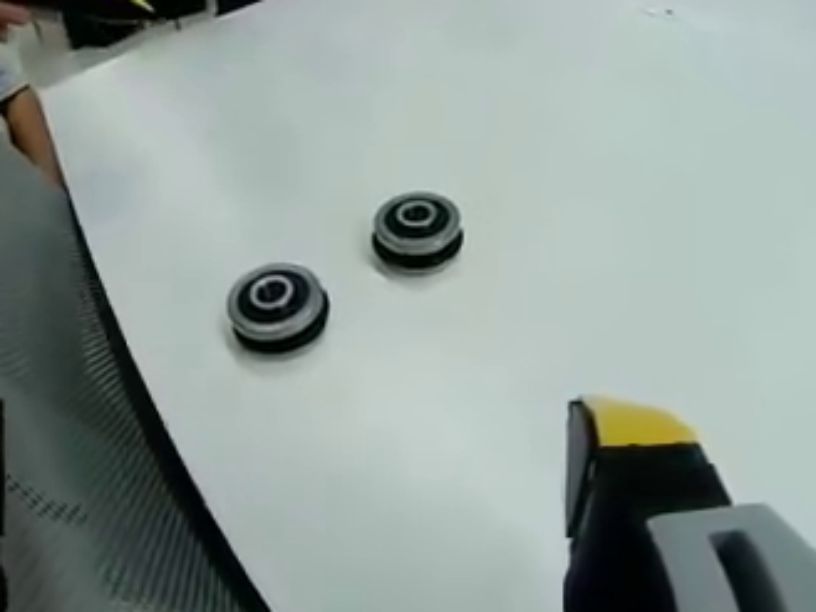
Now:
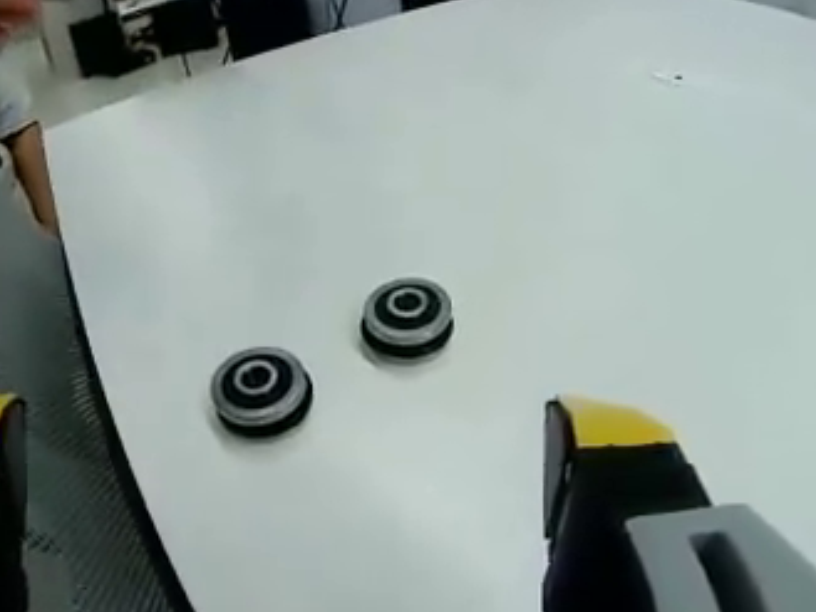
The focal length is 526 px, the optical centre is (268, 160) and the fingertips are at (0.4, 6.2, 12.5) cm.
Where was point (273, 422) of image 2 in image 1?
[290, 336]
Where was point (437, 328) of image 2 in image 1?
[447, 237]
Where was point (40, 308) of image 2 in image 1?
[48, 258]
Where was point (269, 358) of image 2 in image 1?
[283, 273]
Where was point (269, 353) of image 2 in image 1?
[283, 268]
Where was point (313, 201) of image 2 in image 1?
[314, 132]
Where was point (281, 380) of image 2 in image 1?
[297, 294]
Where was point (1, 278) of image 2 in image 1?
[5, 237]
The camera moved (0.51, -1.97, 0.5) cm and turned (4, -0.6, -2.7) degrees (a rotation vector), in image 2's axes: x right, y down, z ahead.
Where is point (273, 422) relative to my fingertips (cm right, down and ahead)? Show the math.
In image 1: (290, 336)
Lens distortion: too large to triangulate
Estimated depth ≈ 19.3 cm
Right of the camera ≈ 0.2 cm
Down from the camera ≈ 10.5 cm
Offset = (right, down, depth) - fingertips = (0.2, 10.5, 19.3) - (0.4, 6.2, 12.5) = (-0.2, 4.3, 6.8) cm
Would closing now pinch that exact spot? no
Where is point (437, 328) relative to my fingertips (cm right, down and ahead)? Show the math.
In image 1: (447, 237)
Lens distortion: too large to triangulate
Estimated depth ≈ 21.8 cm
Right of the camera ≈ 7.5 cm
Down from the camera ≈ 7.5 cm
Offset = (right, down, depth) - fingertips = (7.5, 7.5, 21.8) - (0.4, 6.2, 12.5) = (7.1, 1.3, 9.3) cm
Would closing now pinch that exact spot? no
